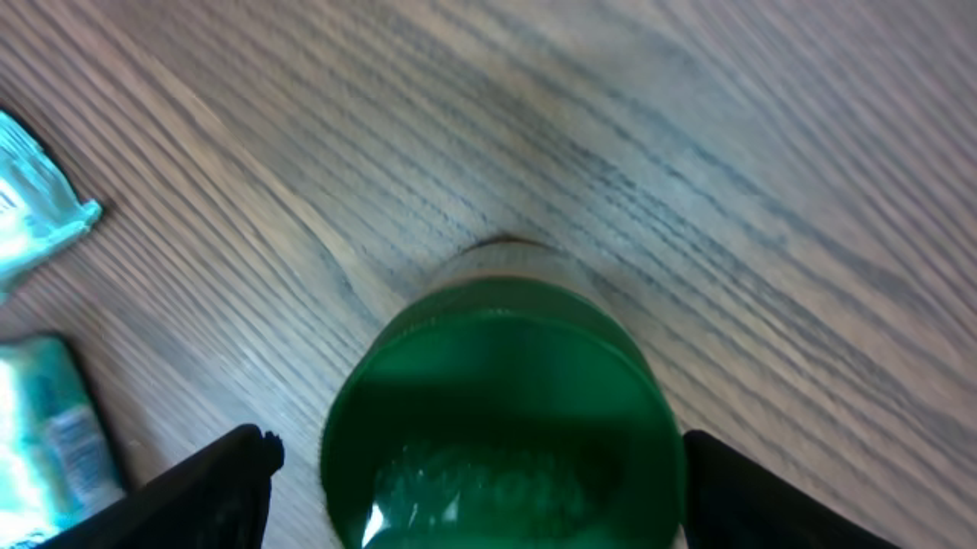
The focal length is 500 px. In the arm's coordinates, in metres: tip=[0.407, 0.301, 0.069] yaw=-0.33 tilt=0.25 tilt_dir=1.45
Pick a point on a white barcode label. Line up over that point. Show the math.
White barcode label: at (77, 439)
Spot straight below the gripper: (483, 453)
Offset right in the image ≈ -0.149 m
Offset up in the image ≈ -0.040 m (measured parallel to the ground, though from here the point appears above the landing spot)
Image right, in the arm's axes = (cos(yaw), sin(yaw)) = (cos(-0.33), sin(-0.33)) = (0.946, -0.324)
Image up, in the arm's axes = (-sin(yaw), cos(yaw)) = (0.324, 0.946)
Move = offset right × image right + offset up × image up = -0.149 × (0.946, -0.324) + (-0.040) × (0.324, 0.946) = (-0.154, 0.010) m
Goal = tip + move = (0.407, 0.301) + (-0.154, 0.010) = (0.253, 0.311) m
Length of the move = √((-0.154)² + 0.010²) = 0.154 m
Lined up before the move (within 0.02 m)? 0.154 ≥ 0.02, so no
